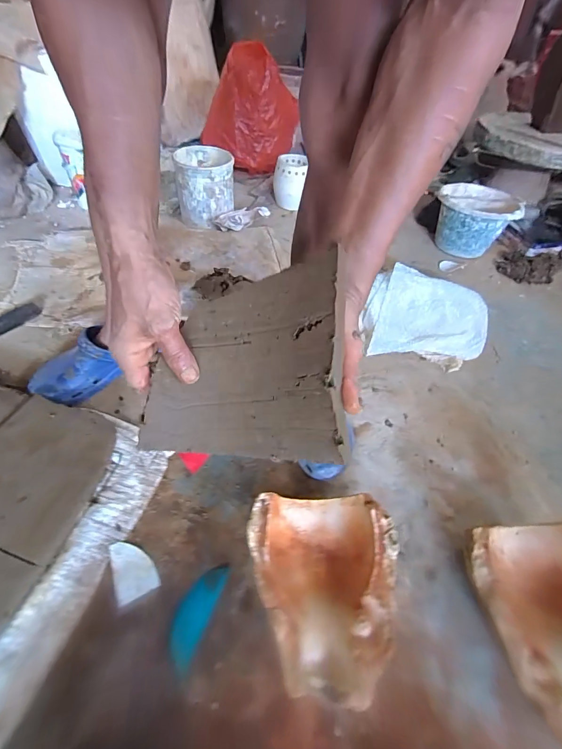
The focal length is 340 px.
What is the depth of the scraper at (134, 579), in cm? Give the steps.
Edges: (123, 541), (123, 608)
Real size ≈ 9.6 cm
Size in pixels = 608 - 541 = 67 px
Depth = focal length · real size / size in pixels = 340 · 9.6 / 67 = 48.7 cm
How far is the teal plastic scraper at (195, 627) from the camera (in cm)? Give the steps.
Edges: (223, 565), (176, 672)
Real size ≈ 15.8 cm
Size in pixels = √((223 - 176)² + (672 - 565)²) = 117 px
Depth = focal length · real size / size in pixels = 340 · 15.8 / 117 = 45.9 cm
